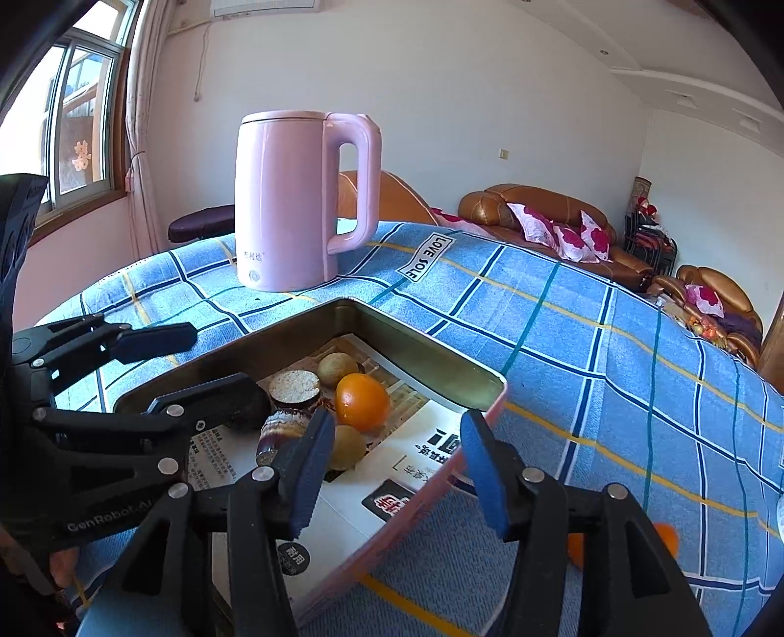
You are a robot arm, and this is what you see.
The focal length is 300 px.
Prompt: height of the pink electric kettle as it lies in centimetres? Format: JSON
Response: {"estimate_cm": 19.6}

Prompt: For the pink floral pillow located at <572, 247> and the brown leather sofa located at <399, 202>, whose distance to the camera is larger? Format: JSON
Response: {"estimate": "pink floral pillow"}

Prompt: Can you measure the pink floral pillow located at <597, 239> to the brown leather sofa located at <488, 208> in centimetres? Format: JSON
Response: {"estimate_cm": 122.1}

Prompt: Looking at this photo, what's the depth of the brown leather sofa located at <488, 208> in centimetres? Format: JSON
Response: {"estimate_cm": 211.6}

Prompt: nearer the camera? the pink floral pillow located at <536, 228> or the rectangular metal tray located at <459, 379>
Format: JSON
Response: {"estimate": "rectangular metal tray"}

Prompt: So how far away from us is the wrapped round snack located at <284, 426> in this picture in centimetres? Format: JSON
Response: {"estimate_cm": 14.5}

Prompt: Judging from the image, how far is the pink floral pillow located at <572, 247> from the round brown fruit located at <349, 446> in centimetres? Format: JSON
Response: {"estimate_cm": 247.6}

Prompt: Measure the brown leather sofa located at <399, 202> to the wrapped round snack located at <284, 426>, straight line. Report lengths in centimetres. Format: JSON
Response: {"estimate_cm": 109.4}

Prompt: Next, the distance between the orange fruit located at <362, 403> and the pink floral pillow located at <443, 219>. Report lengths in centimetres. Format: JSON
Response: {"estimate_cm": 132.5}

